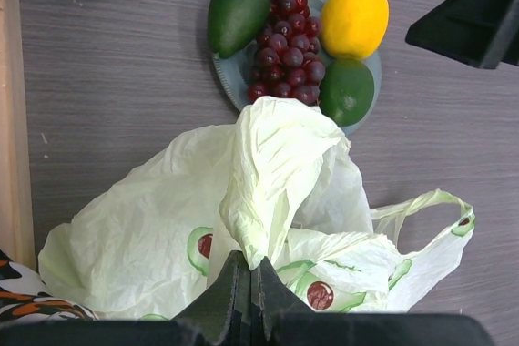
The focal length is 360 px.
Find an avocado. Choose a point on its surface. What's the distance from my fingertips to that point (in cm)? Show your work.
Where the fingertips would meet: pixel (249, 262), depth ≈ 14.9 cm
Avocado: pixel (237, 20), depth ≈ 34.2 cm
Ahead = object depth − fingertip depth = 34.2 − 14.9 = 19.3 cm
Right of the fingertips ≈ -1.6 cm
Down from the fingertips ≈ -20.9 cm
Straight-line distance = √(ahead² + right² + down²) = √(19.3² + (-1.6)² + (-20.9)²) = 28.5 cm
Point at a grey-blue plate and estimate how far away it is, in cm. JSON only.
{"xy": [233, 68], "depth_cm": 39.0}
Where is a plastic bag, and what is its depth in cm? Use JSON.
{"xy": [266, 185], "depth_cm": 14.2}
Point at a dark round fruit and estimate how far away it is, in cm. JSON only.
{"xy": [291, 56], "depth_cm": 35.6}
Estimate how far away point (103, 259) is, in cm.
26.7
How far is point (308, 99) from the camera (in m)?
0.360
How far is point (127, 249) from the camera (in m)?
0.271
